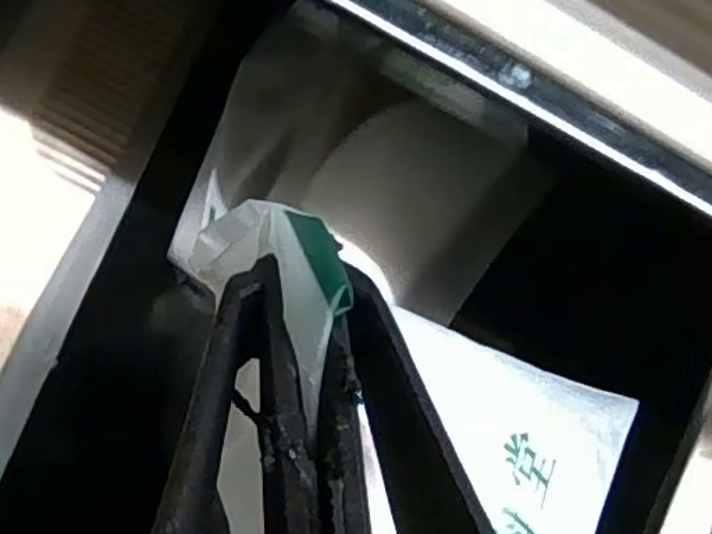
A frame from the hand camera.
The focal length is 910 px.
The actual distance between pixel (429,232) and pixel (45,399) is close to 8 centimetres.
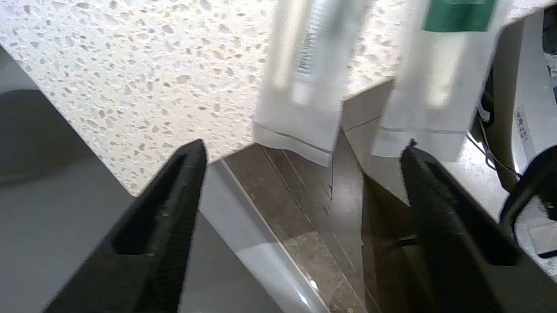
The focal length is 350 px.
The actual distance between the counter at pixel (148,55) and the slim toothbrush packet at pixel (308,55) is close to 8 centimetres.
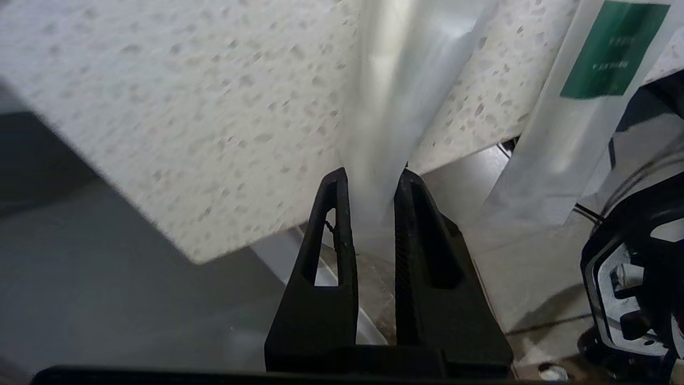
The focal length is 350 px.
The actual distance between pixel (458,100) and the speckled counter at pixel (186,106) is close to 10 centimetres.
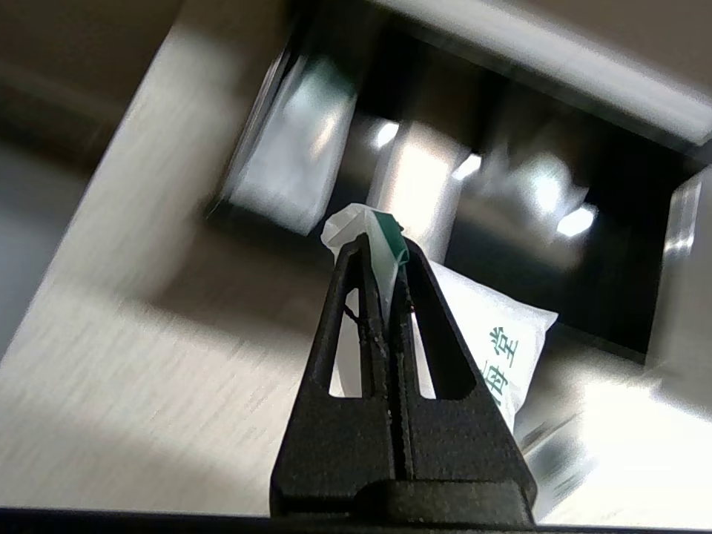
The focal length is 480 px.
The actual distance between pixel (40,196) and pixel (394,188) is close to 40 centimetres.
